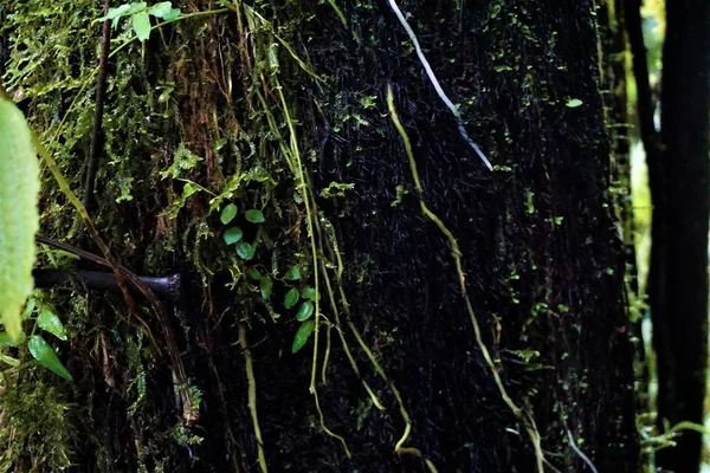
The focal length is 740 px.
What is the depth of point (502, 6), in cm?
72.1
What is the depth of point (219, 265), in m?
0.66
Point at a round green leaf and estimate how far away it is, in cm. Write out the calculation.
Position in the image: (46, 356)
Opposite edges: (30, 338), (70, 380)
Size in the image = √((70 - 30)² + (380 - 338)²) = 58 px
Real size ≈ 5.0 cm
Distance from the camera = focal length · real size / size in the image = 740 · 5.0 / 58 = 63.8 cm
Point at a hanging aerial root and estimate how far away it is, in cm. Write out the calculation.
Position in the image: (311, 237)
Opposite edges: (276, 77), (350, 457)
Size in the image = √((350 - 276)² + (457 - 77)²) = 387 px
Real size ≈ 35.0 cm
Distance from the camera = focal length · real size / size in the image = 740 · 35.0 / 387 = 66.9 cm
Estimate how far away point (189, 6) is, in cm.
67.2
